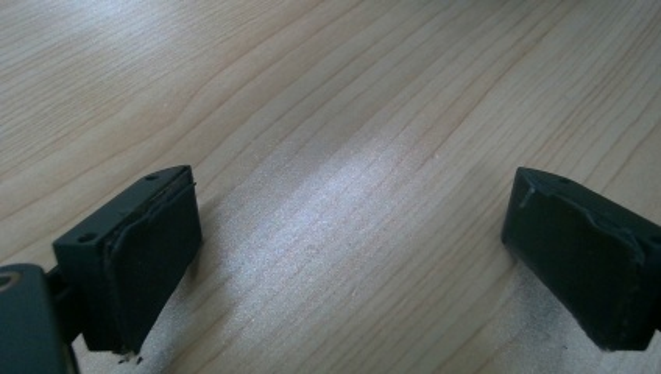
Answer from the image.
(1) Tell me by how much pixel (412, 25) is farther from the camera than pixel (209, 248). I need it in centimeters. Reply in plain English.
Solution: It's 3.7cm farther away.
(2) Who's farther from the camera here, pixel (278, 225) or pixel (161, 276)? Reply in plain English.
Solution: Pixel (278, 225) lies farther out.
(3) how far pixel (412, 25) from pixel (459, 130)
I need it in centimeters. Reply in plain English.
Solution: approx 5.0cm
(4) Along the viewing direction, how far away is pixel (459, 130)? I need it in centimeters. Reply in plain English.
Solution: Roughly 11.5cm.
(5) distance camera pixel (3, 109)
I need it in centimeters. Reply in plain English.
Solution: The camera is 11.5cm from pixel (3, 109).
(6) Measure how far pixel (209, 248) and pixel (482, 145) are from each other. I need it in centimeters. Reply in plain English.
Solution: 9.3cm or so.
